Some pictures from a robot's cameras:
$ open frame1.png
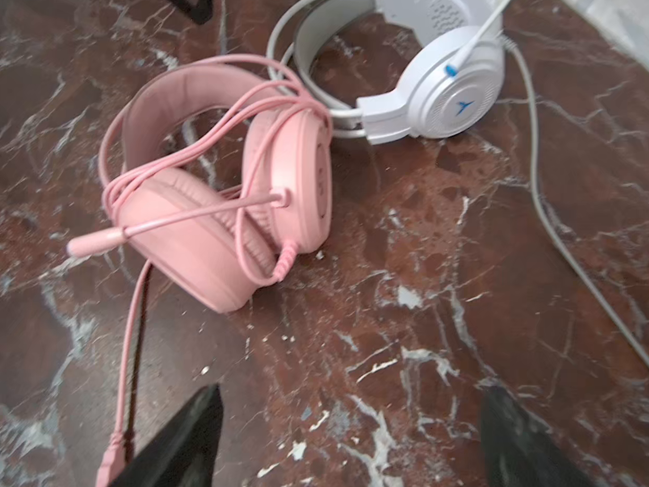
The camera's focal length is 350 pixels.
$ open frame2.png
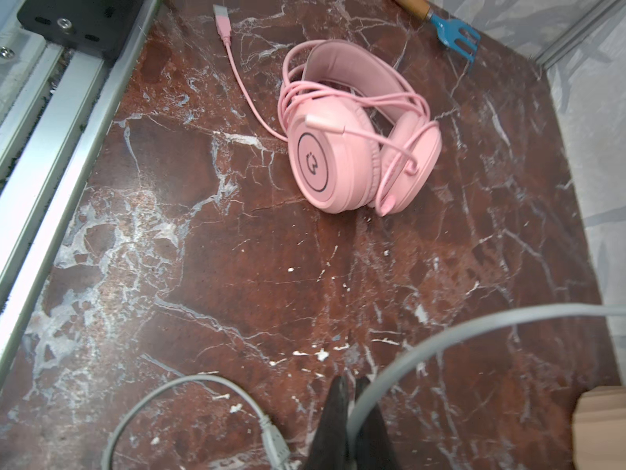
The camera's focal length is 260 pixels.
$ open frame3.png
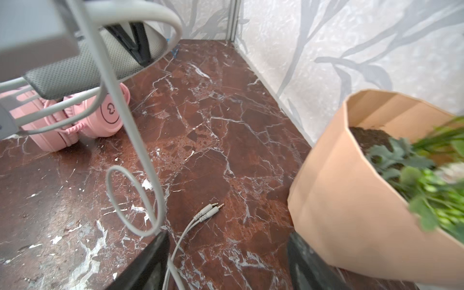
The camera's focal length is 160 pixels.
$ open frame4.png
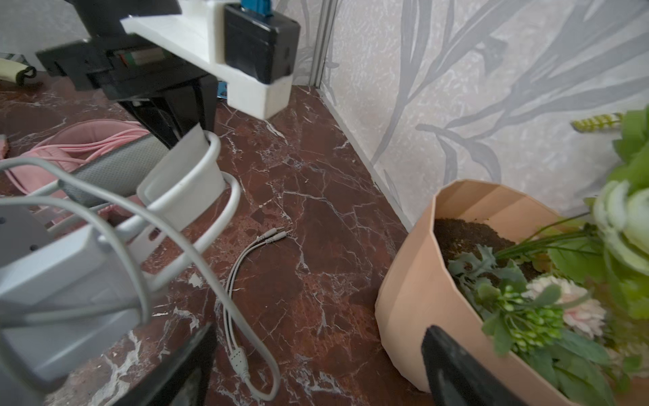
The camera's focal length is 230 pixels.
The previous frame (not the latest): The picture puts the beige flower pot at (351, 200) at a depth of 15.2 cm.
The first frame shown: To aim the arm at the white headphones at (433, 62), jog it 7.0 cm right and 5.4 cm up.
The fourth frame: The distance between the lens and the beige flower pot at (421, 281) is 20.0 cm.
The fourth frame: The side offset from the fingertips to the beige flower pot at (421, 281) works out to 9.5 cm right.
